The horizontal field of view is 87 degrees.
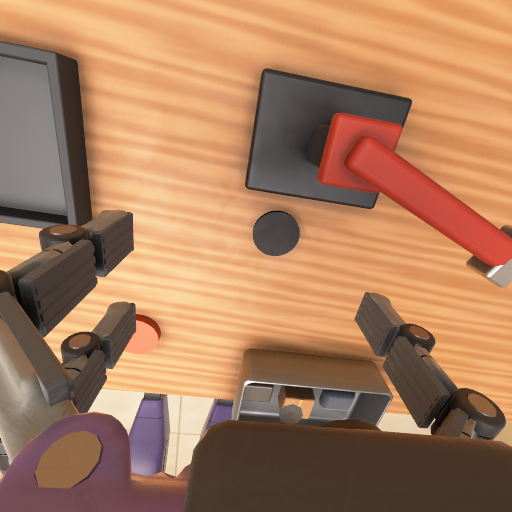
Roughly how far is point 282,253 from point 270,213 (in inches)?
1.79

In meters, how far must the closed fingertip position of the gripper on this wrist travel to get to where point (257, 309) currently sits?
0.171

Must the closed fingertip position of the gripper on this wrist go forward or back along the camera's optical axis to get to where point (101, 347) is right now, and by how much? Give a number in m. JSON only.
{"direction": "back", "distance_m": 0.024}

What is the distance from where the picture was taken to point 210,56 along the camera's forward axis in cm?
21.1

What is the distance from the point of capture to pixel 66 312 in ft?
0.288

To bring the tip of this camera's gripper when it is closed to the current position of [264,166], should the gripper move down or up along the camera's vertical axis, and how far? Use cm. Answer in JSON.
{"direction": "up", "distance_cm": 9.5}

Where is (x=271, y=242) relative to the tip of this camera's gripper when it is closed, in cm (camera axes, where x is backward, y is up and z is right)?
(-12.4, 3.4, 1.8)

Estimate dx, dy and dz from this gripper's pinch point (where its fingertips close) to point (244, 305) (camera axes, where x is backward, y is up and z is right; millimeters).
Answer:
(-163, -38, -11)

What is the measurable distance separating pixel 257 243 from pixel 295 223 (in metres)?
0.043

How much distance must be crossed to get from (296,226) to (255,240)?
44 mm

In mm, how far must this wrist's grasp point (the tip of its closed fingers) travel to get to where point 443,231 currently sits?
121

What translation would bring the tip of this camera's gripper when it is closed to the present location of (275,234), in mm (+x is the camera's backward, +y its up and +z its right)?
(-120, 42, 22)

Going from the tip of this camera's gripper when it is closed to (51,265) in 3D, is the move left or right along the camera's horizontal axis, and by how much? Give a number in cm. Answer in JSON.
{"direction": "left", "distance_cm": 5.8}

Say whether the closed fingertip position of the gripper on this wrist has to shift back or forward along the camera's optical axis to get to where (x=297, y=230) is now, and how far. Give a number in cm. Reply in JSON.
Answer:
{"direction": "forward", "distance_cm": 11.9}

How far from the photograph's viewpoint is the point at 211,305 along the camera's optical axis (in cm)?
31.4

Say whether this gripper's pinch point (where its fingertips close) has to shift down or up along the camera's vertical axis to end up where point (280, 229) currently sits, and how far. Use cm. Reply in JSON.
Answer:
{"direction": "up", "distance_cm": 4.7}

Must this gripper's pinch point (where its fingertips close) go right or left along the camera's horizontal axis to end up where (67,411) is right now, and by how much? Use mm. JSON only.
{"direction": "left", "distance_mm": 32}

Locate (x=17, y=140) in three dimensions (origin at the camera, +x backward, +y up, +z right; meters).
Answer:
(-0.226, 0.097, -0.200)

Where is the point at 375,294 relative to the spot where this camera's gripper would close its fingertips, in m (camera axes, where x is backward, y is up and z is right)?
(0.002, -0.001, 0.070)

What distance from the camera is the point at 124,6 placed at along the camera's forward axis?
197mm
